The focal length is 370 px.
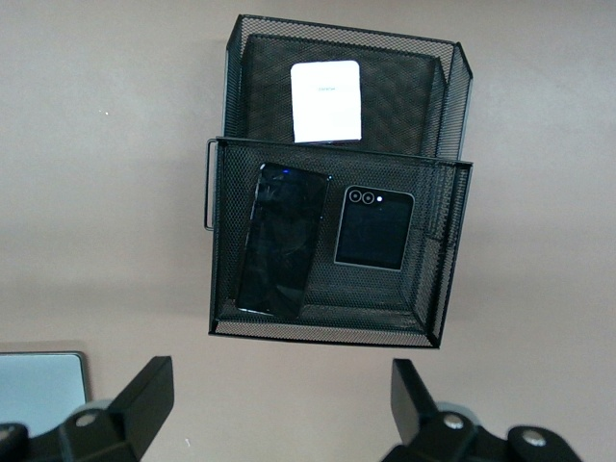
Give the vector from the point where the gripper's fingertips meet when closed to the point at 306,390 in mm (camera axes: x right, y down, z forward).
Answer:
(5, 182, 405)

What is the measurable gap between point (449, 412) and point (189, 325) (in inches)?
19.22

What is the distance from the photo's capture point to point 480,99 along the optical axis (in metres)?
0.493

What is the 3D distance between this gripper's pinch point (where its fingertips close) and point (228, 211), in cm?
24.6

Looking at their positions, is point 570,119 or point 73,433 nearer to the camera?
point 73,433

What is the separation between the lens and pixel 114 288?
0.523 meters

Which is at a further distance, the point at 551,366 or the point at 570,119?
the point at 551,366

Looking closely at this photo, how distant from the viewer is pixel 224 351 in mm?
550

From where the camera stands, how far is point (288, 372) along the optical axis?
56.1 cm

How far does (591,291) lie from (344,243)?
0.434 meters

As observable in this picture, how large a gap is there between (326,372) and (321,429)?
0.334 ft

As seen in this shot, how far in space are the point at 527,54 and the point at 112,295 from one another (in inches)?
25.75

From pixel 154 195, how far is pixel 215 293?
19.3 centimetres

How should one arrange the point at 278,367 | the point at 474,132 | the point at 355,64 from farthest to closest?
the point at 278,367
the point at 474,132
the point at 355,64

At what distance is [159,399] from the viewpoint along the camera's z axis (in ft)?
0.447

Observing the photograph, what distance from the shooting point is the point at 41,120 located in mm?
473

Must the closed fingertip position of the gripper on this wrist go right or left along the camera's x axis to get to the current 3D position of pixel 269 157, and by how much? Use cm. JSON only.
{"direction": "left", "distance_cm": 3.0}

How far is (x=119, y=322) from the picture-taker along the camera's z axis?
534mm

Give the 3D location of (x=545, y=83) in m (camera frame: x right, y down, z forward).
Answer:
(0.313, -0.200, 0.492)

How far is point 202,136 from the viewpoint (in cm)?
48.7

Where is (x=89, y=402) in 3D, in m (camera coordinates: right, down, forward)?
(-0.333, 0.256, 0.555)

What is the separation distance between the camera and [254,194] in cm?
37.5

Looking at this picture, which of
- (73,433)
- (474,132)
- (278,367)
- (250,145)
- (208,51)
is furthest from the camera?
(278,367)

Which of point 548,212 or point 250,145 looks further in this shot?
point 548,212

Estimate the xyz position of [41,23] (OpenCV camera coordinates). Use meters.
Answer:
(-0.327, -0.255, 0.451)

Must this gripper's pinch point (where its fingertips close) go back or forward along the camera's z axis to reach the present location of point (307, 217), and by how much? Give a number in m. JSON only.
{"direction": "forward", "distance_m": 0.212}

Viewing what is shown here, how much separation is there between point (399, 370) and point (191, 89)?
0.450 m
